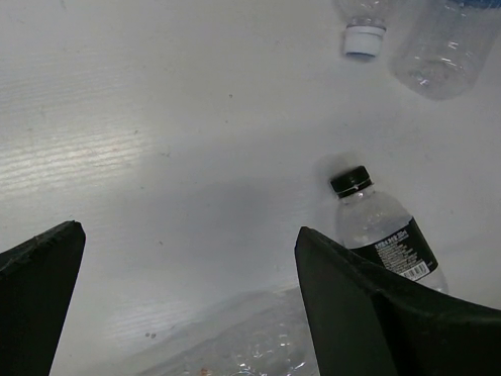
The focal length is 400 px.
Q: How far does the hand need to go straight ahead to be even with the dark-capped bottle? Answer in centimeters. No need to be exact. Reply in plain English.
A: Looks like 9 centimeters.
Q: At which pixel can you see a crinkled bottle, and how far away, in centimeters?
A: <224, 366>, 36 centimeters
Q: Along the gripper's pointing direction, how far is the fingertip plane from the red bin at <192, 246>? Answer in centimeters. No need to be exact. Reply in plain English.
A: I don't see a red bin.
